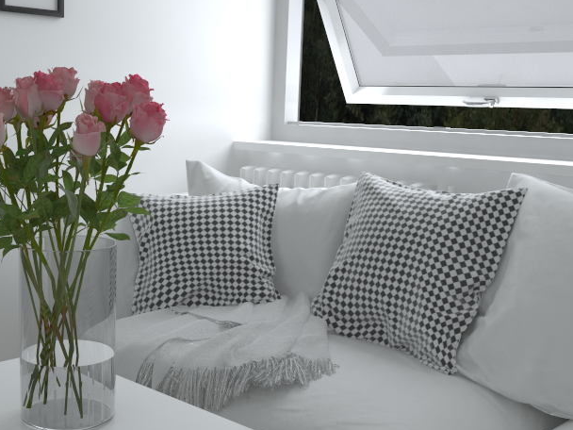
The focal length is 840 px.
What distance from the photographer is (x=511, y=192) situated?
214 centimetres

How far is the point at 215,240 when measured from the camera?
2.35 metres

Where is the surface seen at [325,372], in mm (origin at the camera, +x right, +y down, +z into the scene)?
(88, 357, 1903)

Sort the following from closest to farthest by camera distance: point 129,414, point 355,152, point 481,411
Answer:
1. point 129,414
2. point 481,411
3. point 355,152

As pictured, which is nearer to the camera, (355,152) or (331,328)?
(331,328)

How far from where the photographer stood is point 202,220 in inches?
93.2

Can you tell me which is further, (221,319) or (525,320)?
(221,319)

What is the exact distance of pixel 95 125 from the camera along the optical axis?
120 cm

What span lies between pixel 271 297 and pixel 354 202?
1.20ft

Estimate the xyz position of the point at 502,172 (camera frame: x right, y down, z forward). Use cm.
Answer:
(63, -12, 252)

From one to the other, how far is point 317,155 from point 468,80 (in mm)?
681

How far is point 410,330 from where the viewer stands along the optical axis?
6.77 ft

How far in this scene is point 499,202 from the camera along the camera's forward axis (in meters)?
2.13

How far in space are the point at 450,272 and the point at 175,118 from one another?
1.23 metres

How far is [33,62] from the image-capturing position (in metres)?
2.44

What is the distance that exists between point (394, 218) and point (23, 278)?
1.13 m

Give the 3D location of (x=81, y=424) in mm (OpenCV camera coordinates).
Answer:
(-339, 347, 1353)

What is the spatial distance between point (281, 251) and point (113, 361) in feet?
3.60

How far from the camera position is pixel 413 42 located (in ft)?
10.4

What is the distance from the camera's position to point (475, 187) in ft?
8.47

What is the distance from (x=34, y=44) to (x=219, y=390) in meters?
1.22

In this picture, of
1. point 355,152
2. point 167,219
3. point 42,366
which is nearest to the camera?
point 42,366
